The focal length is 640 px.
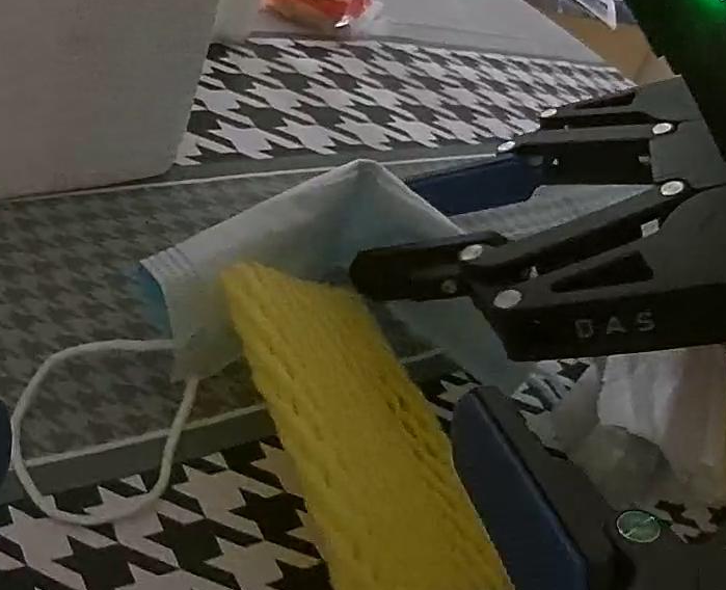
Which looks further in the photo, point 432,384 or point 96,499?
point 432,384

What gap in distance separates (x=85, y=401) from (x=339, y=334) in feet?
0.246

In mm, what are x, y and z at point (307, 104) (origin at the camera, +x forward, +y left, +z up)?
(325, 27, 99)

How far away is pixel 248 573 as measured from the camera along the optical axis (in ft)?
0.508

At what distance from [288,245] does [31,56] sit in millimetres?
101

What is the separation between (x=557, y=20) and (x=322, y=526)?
2.748 feet

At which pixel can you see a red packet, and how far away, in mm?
(318,1), 398 mm

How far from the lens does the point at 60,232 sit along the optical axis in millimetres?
204

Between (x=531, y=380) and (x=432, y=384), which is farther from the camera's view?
(x=531, y=380)

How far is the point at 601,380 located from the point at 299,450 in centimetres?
13.9

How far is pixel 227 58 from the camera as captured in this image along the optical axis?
33.1 centimetres

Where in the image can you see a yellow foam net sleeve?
(366, 461)

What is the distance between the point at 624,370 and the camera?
0.714 ft

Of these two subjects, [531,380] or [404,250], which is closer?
[404,250]

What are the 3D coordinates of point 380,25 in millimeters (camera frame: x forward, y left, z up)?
(452, -19, 200)

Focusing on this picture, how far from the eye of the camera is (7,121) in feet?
0.600

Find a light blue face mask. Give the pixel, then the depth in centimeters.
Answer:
[275, 243], 18.5 centimeters

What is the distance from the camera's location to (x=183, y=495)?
16.2 centimetres

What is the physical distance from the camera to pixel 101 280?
19.8 centimetres

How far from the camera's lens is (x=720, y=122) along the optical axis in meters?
0.131
